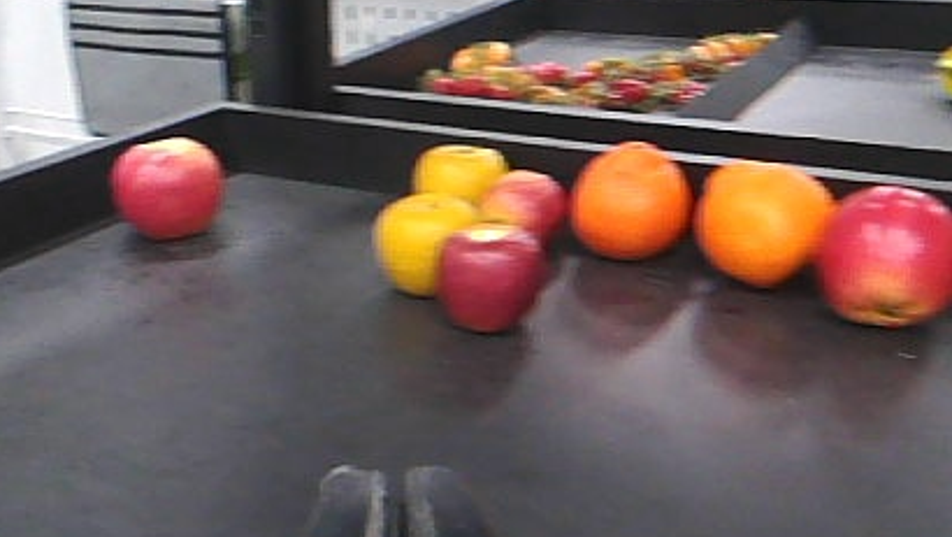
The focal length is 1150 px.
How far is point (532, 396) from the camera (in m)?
0.742
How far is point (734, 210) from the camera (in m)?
0.870
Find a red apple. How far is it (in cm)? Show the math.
Location: (895, 247)
Edge pixels: (893, 187), (893, 326)
Size in the image = 326 − 187 = 139 px
Real size ≈ 9.7 cm
Depth = focal length × real size / size in the image = 1150 × 9.7 / 139 = 80.3 cm
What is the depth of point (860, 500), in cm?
62.1
